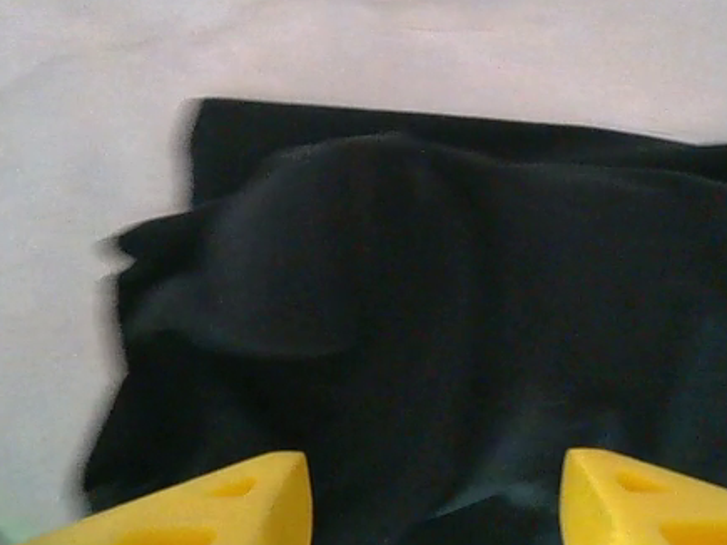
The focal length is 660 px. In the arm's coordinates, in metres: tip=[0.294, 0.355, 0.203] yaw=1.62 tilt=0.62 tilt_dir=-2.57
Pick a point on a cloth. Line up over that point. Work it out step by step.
Cloth: pixel (530, 305)
Where the gripper would land: (571, 366)
Gap right in the image ≈ -0.014 m
Gap up in the image ≈ 0.022 m
Image right, in the arm's axes = (cos(yaw), sin(yaw)) = (cos(1.62), sin(1.62)) = (-0.049, 0.999)
Image up, in the arm's axes = (-sin(yaw), cos(yaw)) = (-0.999, -0.049)
Move = gap right × image right + gap up × image up = -0.014 × (-0.049, 0.999) + 0.022 × (-0.999, -0.049) = (-0.021, -0.015) m
Goal = tip + move = (0.294, 0.355) + (-0.021, -0.015) = (0.273, 0.340) m
Distance to move = √((-0.021)² + (-0.015)²) = 0.026 m
Lined up before moving (within 0.02 m)? 0.026 ≥ 0.02, so no
